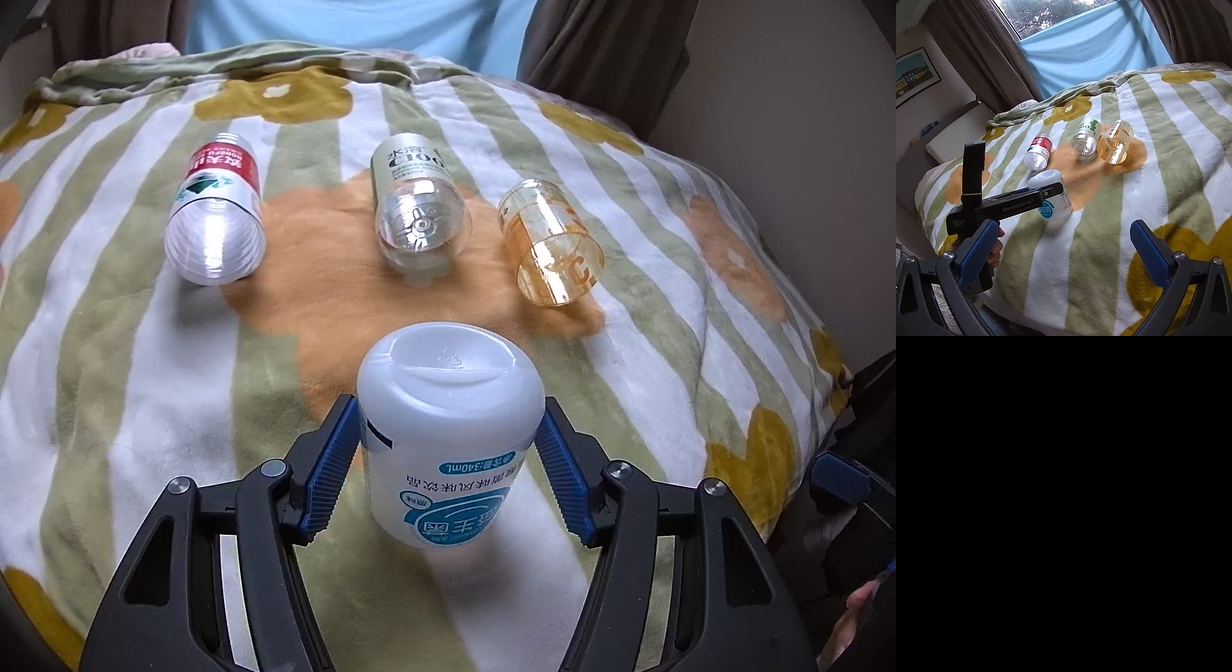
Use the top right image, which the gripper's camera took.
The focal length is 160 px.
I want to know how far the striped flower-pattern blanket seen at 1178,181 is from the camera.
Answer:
7.7 inches
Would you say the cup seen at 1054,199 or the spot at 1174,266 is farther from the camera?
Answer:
The cup seen at 1054,199
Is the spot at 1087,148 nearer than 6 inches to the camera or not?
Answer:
No
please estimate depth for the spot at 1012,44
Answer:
34.9 inches
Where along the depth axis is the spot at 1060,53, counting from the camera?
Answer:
39.9 inches
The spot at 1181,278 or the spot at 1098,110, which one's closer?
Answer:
The spot at 1181,278
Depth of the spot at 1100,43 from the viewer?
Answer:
34.8 inches
